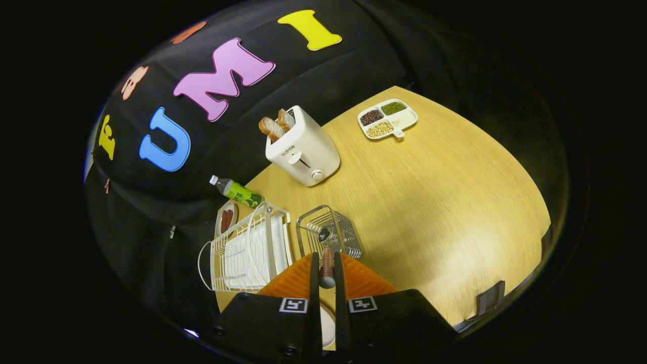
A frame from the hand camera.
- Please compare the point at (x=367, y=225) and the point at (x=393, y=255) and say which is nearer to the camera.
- The point at (x=393, y=255).
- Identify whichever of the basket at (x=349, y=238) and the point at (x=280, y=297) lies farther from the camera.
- The basket at (x=349, y=238).
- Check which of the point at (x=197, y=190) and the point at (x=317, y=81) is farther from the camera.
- The point at (x=197, y=190).
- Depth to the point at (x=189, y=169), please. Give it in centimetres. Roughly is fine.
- 60 centimeters.
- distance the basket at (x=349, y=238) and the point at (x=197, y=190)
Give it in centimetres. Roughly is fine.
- 90 centimeters.
